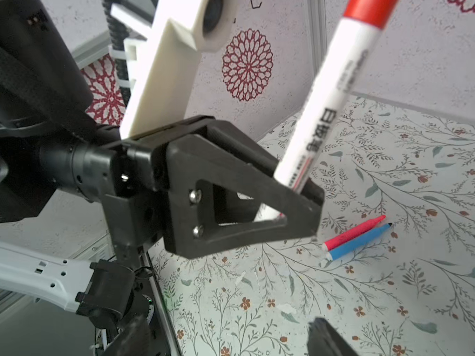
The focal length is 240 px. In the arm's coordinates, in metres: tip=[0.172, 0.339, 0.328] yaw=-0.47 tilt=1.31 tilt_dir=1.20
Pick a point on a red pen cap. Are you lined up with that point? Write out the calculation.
Red pen cap: pixel (371, 6)
Where the gripper would land if lowered vertically: below the picture
Gap right in the picture ≈ 0.078 m
Gap up in the picture ≈ 0.062 m
Picture right, in the arm's axes = (cos(yaw), sin(yaw)) = (cos(-0.47), sin(-0.47)) = (0.892, -0.453)
Picture up, in the arm's axes = (-sin(yaw), cos(yaw)) = (0.453, 0.892)
Move = gap right × picture right + gap up × picture up = 0.078 × (0.892, -0.453) + 0.062 × (0.453, 0.892) = (0.098, 0.020) m
New position = tip + move = (0.172, 0.339) + (0.098, 0.020) = (0.270, 0.359) m
Length of the move = √(0.098² + 0.020²) = 0.100 m
Lined up (within 0.02 m)? 0.100 ≥ 0.02, so no
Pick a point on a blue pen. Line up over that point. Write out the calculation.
Blue pen: pixel (373, 234)
Where the gripper would land if lowered vertically: below the picture
Gap right in the picture ≈ 0.156 m
Gap up in the picture ≈ 0.220 m
Picture right, in the arm's axes = (cos(yaw), sin(yaw)) = (cos(-0.47), sin(-0.47)) = (0.892, -0.453)
Picture up, in the arm's axes = (-sin(yaw), cos(yaw)) = (0.453, 0.892)
Move = gap right × picture right + gap up × picture up = 0.156 × (0.892, -0.453) + 0.220 × (0.453, 0.892) = (0.239, 0.126) m
New position = tip + move = (0.172, 0.339) + (0.239, 0.126) = (0.411, 0.465) m
Length of the move = √(0.239² + 0.126²) = 0.270 m
Lined up before the move (within 0.02 m)? 0.270 ≥ 0.02, so no
